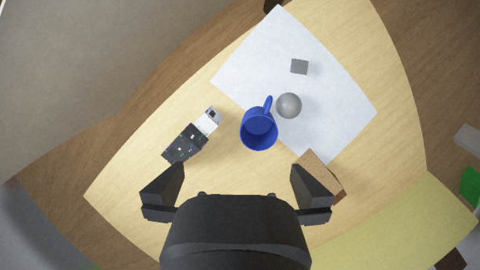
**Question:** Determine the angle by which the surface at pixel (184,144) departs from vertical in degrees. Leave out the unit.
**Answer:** 61

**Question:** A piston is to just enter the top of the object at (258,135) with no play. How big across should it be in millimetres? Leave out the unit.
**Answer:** 84

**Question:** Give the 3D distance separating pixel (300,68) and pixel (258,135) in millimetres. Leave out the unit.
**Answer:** 211

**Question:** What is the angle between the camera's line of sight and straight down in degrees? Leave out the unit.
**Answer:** 22

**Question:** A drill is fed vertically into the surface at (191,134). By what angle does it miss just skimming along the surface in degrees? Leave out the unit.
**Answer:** 30

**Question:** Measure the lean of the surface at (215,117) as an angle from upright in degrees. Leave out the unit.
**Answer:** 1

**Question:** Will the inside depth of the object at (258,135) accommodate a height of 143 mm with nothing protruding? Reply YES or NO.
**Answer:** NO

